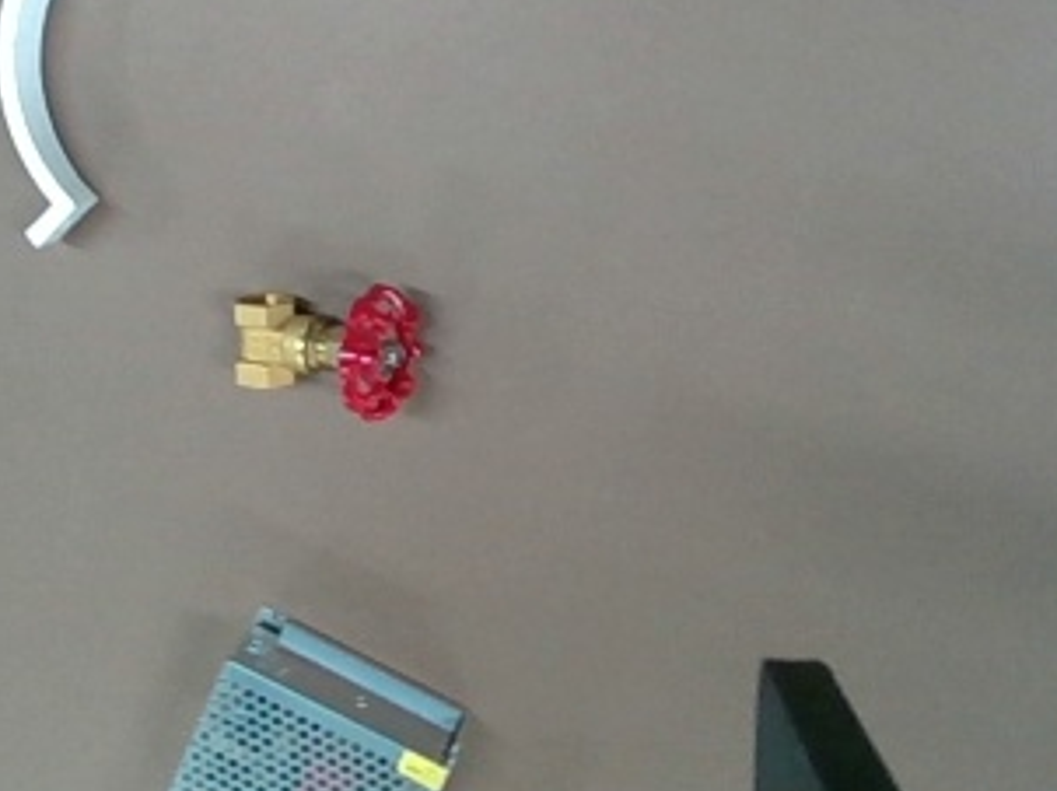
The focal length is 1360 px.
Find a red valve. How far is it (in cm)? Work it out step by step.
Location: (379, 348)
Edges: (383, 285), (383, 418)
Span in the image = 418 - 285 = 133 px
Actual span ≈ 5.1 cm
Distance = focal length × actual span / span in the image = 1360 × 5.1 / 133 = 52.2 cm
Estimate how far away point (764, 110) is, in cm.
51.1
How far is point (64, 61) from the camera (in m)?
0.556
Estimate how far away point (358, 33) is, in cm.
53.3
